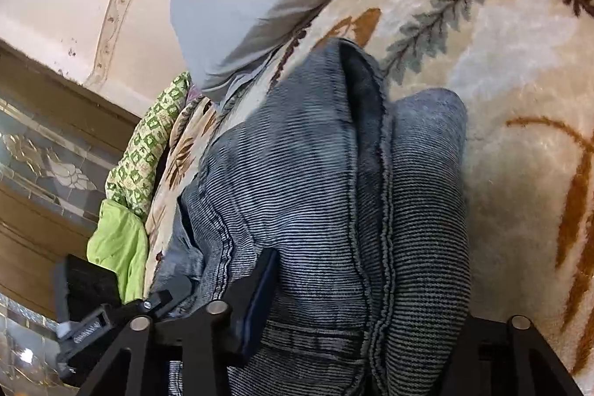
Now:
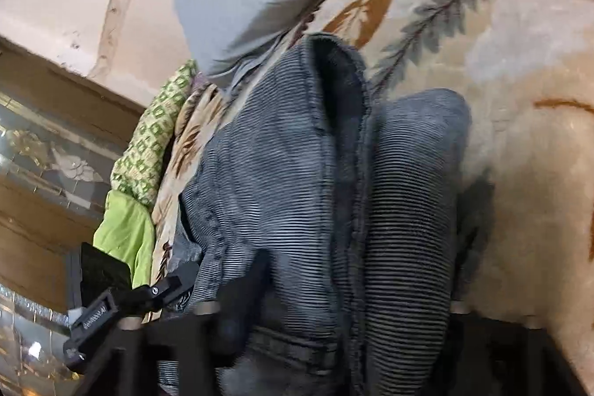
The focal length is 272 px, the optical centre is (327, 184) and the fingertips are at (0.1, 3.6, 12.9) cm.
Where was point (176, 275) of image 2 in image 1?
[167, 288]
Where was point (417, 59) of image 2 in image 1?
[400, 78]
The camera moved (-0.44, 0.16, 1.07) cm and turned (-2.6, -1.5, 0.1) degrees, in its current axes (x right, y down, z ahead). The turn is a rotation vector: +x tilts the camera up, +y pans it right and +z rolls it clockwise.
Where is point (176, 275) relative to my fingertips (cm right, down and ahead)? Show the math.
Match in image 1: (167, 288)
Lens distortion: too large to triangulate
Depth by eye: about 16.7 cm
Right of the camera: about -10.9 cm
Down from the camera: about 6.5 cm
From the fingertips = (right, down, depth) - fingertips = (-10.9, 6.5, 16.7) - (0.1, 3.6, 12.9) = (-11.0, 2.9, 3.8) cm
Between the fingers? no
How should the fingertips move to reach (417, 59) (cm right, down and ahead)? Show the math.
Match in image 1: (400, 78)
Lens distortion: too large to triangulate
Depth by eye: about 16.9 cm
Right of the camera: about 6.3 cm
Down from the camera: about -8.8 cm
From the fingertips = (right, down, depth) - fingertips = (6.3, -8.8, 16.9) - (0.1, 3.6, 12.9) = (6.2, -12.4, 4.0) cm
Between the fingers? no
